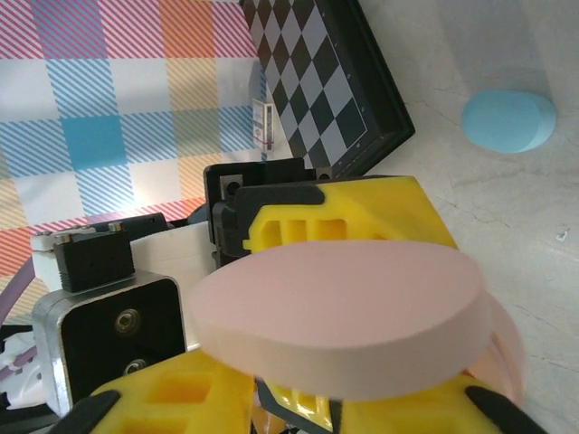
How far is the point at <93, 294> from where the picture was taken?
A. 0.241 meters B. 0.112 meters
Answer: B
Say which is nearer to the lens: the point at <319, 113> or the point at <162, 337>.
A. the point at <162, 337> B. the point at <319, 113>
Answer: A
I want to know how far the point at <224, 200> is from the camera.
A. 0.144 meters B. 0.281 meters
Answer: A
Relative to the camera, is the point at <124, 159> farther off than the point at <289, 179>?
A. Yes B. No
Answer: A
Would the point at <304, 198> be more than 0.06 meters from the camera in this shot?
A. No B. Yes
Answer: B
